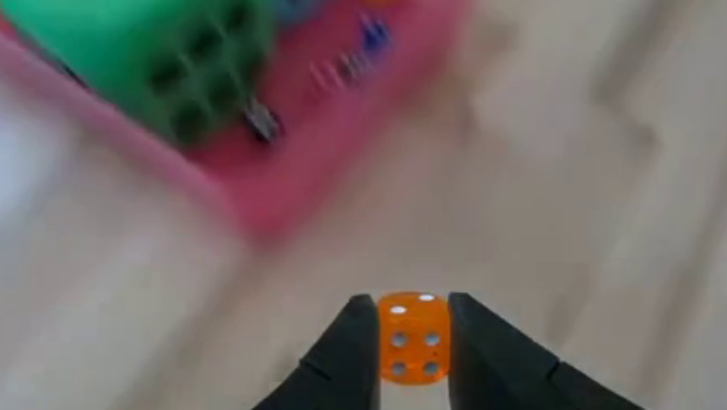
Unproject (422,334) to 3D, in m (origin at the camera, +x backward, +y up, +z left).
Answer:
(-0.102, -0.025, -0.011)

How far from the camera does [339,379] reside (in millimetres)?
69

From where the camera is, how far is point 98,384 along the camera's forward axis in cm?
20.8

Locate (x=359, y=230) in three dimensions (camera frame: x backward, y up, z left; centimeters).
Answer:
(-24.0, -1.2, 0.2)

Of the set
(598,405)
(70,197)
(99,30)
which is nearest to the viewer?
(598,405)

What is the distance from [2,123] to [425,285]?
21.7 cm

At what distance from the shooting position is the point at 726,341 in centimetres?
22.3

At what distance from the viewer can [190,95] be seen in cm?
22.2

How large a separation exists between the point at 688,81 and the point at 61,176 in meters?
0.318

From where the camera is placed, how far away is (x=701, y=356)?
0.219 m

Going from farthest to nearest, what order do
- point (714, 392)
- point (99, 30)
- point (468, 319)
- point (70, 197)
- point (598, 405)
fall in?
point (70, 197) → point (714, 392) → point (99, 30) → point (468, 319) → point (598, 405)

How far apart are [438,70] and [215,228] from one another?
13.9 centimetres

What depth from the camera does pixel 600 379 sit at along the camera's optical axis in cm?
21.4

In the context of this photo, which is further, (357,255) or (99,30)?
(357,255)

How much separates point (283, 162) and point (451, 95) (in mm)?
93

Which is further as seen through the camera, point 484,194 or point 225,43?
point 484,194

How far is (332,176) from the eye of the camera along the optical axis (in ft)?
0.820

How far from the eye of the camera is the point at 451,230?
241 millimetres

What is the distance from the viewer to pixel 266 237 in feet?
0.777

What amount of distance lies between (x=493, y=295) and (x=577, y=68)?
0.449ft

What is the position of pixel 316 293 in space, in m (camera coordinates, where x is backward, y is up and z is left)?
(-0.227, -0.038, 0.020)

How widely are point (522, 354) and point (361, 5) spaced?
0.840 ft
